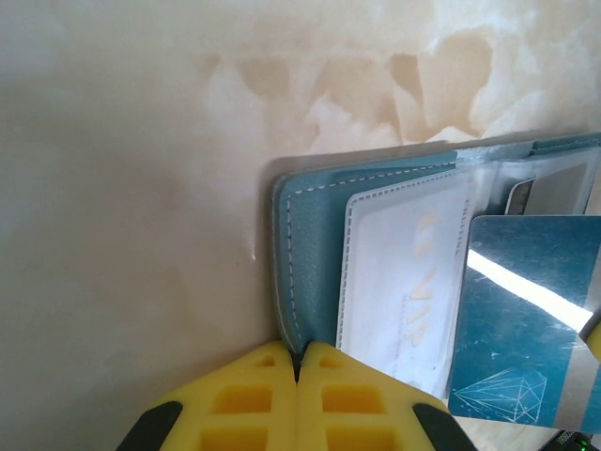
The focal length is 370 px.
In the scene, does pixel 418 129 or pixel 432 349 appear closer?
pixel 418 129

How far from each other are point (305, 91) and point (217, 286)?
4.3 centimetres

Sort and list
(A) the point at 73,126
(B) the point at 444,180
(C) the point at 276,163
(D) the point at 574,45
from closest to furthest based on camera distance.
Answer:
(A) the point at 73,126
(C) the point at 276,163
(B) the point at 444,180
(D) the point at 574,45

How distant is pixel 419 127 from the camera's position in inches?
3.70

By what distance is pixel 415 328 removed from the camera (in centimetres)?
11.3

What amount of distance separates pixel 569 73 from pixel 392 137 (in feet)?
0.285

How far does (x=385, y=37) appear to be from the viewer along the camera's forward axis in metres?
0.078

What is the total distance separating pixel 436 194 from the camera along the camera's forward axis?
99 mm

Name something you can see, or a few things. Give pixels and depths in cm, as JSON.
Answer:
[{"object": "blue card", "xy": [521, 319], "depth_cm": 12.0}]

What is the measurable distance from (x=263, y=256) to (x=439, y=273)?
6.0 cm

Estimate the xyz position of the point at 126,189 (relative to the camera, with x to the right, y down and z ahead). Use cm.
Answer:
(-2.7, -0.6, 6.0)

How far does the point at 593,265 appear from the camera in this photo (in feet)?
0.355

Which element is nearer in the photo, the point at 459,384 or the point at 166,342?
the point at 166,342

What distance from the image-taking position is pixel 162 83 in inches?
2.27

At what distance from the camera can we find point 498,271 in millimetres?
116

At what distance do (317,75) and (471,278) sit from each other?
8.4 centimetres

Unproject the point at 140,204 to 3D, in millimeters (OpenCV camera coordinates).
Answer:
(-26, -4, 62)

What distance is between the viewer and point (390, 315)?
10.2cm
